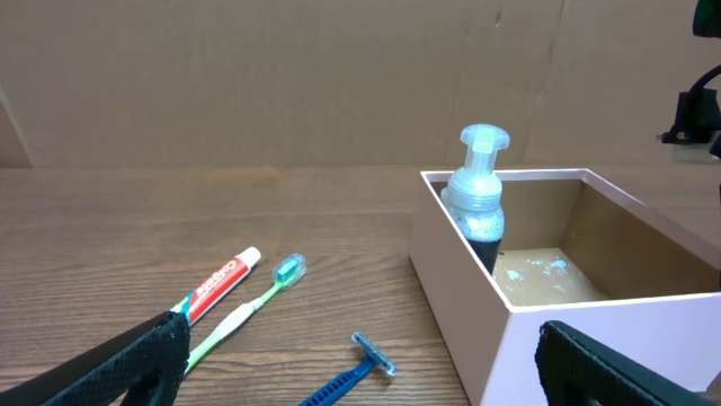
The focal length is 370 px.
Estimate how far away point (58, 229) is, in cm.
42.5
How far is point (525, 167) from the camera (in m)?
0.65
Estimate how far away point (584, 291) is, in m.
0.37
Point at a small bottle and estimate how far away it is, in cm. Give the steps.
Position in the image: (471, 193)
Endpoints: (440, 196), (499, 199)
Span in pixels = sqrt((499 - 440)^2 + (199 - 196)^2) = 59 px
Physical span: about 4.5 cm
Distance = focal length * physical span / span in pixels = 370 * 4.5 / 59 = 28.2 cm
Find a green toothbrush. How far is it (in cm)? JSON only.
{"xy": [288, 271], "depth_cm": 35.1}
